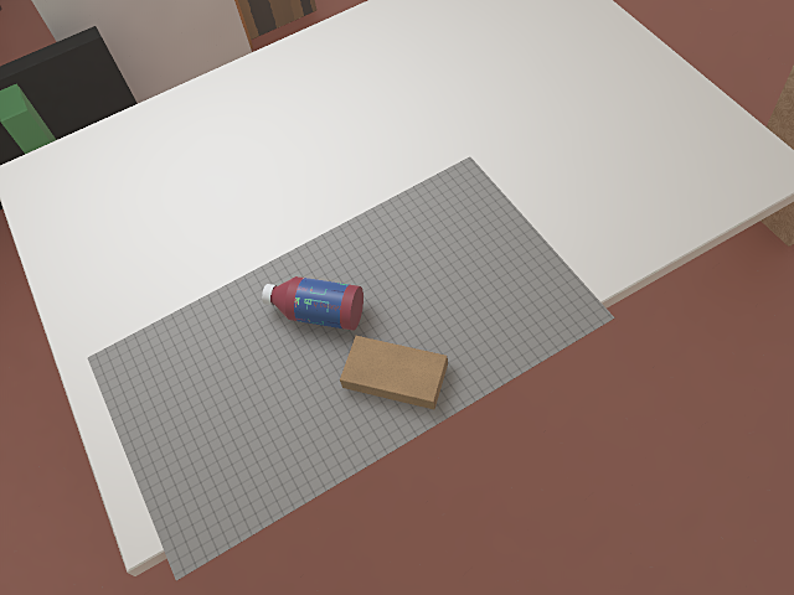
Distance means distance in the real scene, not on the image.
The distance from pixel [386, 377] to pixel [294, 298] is 17.3 centimeters.
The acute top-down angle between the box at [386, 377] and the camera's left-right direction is 17 deg.
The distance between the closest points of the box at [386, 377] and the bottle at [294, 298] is 1.2 centimeters.
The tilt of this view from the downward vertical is 32 deg.
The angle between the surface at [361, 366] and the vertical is 90 deg.
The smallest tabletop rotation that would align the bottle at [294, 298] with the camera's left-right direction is 14 deg.
